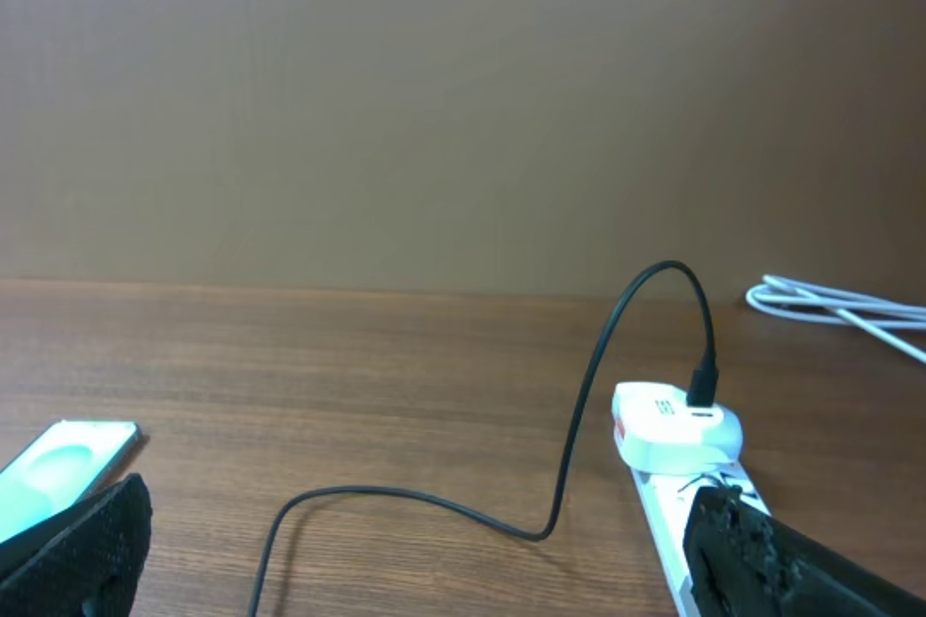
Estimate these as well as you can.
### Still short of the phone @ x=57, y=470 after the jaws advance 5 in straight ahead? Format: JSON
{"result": true}

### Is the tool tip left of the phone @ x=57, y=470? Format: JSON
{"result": false}

